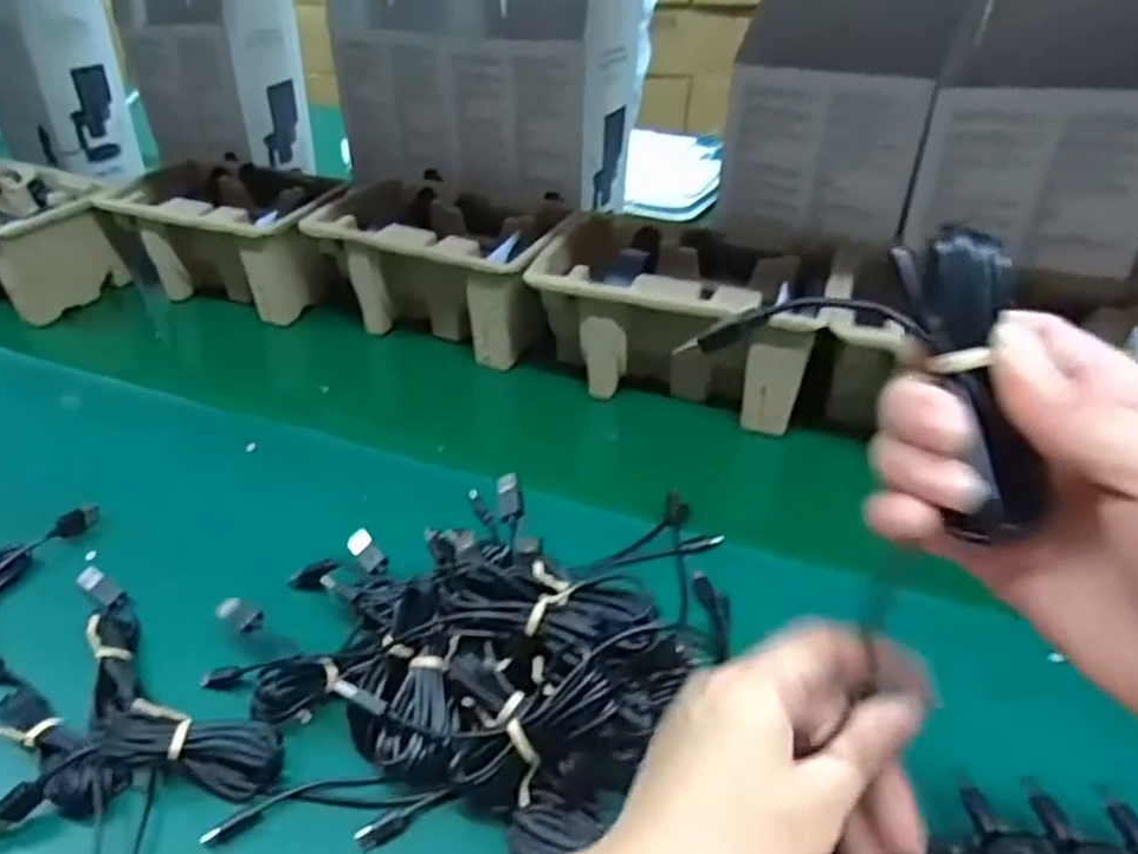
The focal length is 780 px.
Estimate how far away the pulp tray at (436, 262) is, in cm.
74.1
